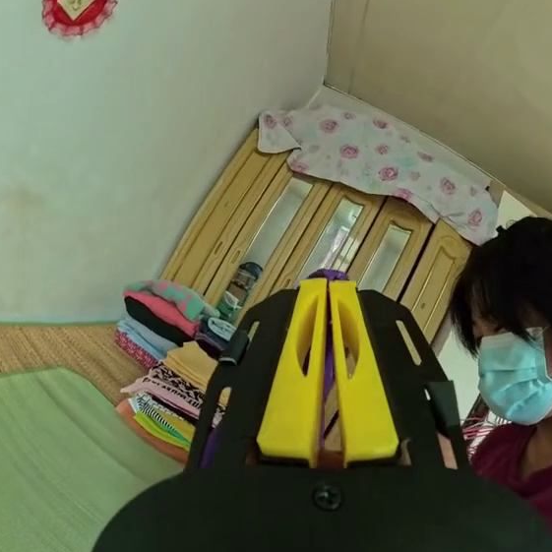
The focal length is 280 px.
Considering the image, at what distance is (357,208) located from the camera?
7.565 ft

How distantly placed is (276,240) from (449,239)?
5.114 feet

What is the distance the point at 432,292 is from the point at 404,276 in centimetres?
30.4

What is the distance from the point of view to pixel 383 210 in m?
2.279

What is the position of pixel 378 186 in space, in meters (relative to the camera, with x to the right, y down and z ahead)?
(0.827, -0.757, 2.121)

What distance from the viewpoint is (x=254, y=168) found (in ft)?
7.439

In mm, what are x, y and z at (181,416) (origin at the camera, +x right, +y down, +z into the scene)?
(-432, 597, 1090)

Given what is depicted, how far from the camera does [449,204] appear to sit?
2.089 meters

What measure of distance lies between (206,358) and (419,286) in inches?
71.37

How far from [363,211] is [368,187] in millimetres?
221

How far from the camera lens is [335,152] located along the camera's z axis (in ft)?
7.356

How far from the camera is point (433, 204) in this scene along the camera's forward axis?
206.4 cm

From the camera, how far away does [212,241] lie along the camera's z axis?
7.261 feet

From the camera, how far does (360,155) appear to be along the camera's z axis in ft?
7.261

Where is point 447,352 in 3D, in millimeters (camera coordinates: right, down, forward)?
(1461, 664, 2016)

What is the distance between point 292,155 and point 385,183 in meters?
0.822

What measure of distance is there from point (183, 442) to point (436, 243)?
2.385m

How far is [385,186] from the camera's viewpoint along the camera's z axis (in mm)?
2107
